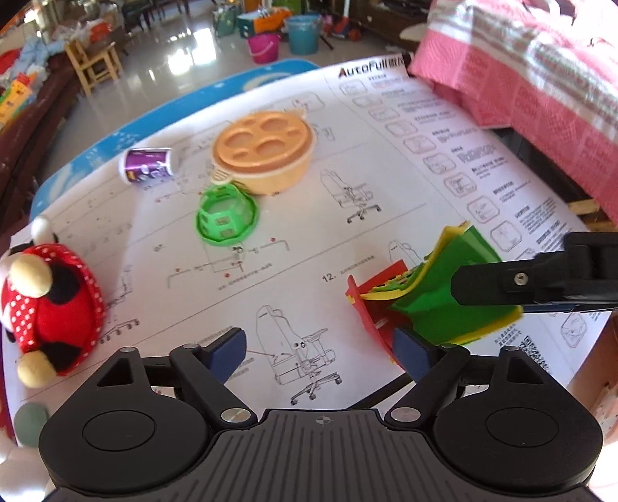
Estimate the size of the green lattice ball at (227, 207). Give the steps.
True span ~ 5.7 cm
Edge pixels: (224, 245), (229, 182)
Span in pixels = sqrt((229 - 224)**2 + (245 - 182)**2) = 63 px
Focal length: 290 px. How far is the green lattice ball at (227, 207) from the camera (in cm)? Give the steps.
Distance from the camera = focal length * true span / span in pixels = 290 * 5.7 / 63 = 26.2 cm
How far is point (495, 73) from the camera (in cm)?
27.2
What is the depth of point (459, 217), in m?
0.277
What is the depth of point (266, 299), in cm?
23.6
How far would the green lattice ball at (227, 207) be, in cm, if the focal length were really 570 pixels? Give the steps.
Distance from the camera = focal length * true span / span in pixels = 570 * 5.7 / 63 = 51.6 cm
